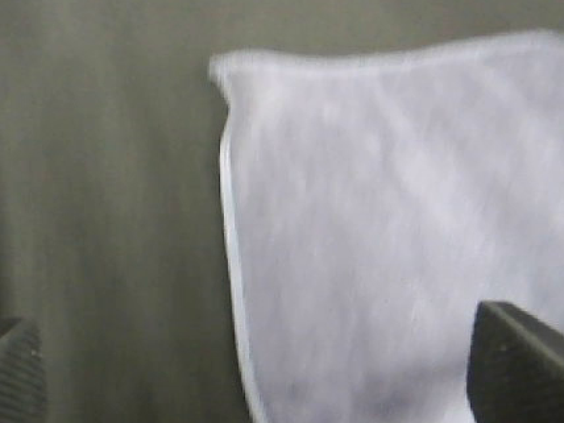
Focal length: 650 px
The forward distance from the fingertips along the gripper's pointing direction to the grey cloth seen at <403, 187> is 215 millimeters.
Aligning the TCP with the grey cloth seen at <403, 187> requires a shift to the right.
